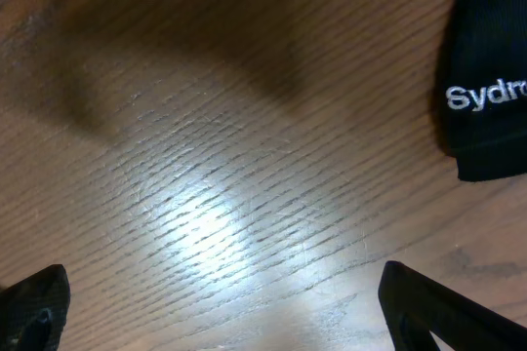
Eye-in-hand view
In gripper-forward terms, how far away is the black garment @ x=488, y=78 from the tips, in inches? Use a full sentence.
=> Looking down the gripper's axis, the fingertips are behind the black garment @ x=488, y=78 by 2.0 in.
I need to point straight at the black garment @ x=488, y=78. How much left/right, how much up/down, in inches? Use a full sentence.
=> In the wrist camera view, aligning the jaws with the black garment @ x=488, y=78 takes a move of 3.9 in right and 2.2 in up.
